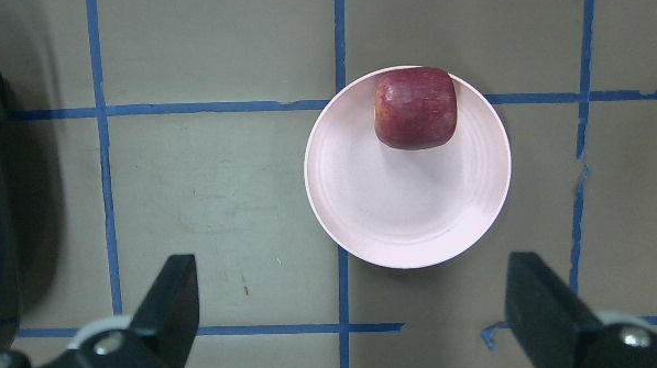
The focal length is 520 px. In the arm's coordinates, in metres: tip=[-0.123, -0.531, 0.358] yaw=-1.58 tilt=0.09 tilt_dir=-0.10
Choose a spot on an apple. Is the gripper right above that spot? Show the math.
Apple: pixel (416, 98)
Where the gripper would land: (331, 141)
Error right in the image ≈ 0.072 m
Error up in the image ≈ 0.044 m
Image right, in the arm's axes = (cos(yaw), sin(yaw)) = (cos(-1.58), sin(-1.58)) = (-0.009, -1.000)
Image up, in the arm's axes = (-sin(yaw), cos(yaw)) = (1.000, -0.009)
Move = error right · image right + error up · image up = 0.072 · (-0.009, -1.000) + 0.044 · (1.000, -0.009) = (0.043, -0.072) m
Goal = tip + move = (-0.123, -0.531) + (0.043, -0.072) = (-0.080, -0.603) m
Length of the move = √(0.043² + (-0.072)²) = 0.084 m
Lined up (within 0.02 m)? 0.084 ≥ 0.02, so no
